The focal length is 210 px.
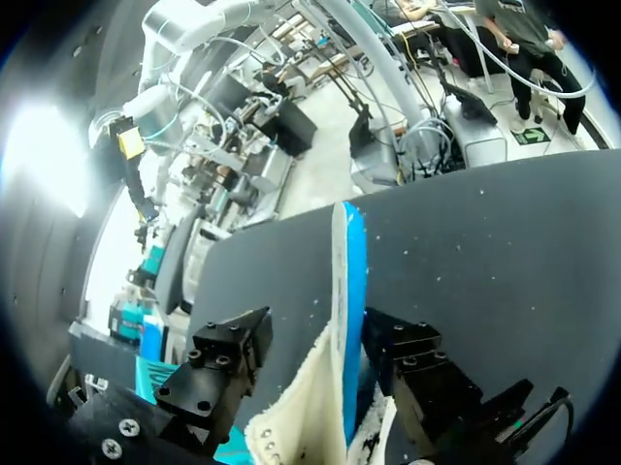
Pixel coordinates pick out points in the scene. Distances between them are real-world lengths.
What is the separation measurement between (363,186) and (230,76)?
1.697 meters

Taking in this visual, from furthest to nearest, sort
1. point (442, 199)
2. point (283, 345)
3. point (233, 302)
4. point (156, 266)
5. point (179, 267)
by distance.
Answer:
point (156, 266)
point (179, 267)
point (233, 302)
point (283, 345)
point (442, 199)

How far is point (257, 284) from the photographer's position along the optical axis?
33.2 cm

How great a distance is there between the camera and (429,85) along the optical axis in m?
1.288

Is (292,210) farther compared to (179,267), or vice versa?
(292,210)

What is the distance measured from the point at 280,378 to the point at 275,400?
3.7cm

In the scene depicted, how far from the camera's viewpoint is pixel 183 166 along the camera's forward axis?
311.2 cm

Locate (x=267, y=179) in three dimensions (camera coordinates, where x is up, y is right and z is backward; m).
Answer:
(0.541, -0.452, -1.805)

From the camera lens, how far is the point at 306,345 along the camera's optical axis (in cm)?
21.7

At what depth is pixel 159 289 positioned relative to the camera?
1268mm

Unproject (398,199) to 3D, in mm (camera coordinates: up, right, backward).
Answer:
(45, 94, -221)

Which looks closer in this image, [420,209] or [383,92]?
[420,209]

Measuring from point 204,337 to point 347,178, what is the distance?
4.867 feet

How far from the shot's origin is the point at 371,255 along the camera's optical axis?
215 millimetres

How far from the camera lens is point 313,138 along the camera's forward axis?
2125mm

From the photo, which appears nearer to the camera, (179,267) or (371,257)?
(371,257)

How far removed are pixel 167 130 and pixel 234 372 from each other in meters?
0.496

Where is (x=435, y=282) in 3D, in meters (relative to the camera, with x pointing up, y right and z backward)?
(-0.039, 0.105, -0.158)

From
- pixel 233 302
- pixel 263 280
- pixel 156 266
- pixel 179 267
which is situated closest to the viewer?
pixel 263 280

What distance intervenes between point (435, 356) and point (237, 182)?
2.442 metres

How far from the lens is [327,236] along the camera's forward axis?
0.271 metres

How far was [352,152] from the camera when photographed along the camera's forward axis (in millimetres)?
922

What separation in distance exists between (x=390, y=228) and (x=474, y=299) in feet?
0.386
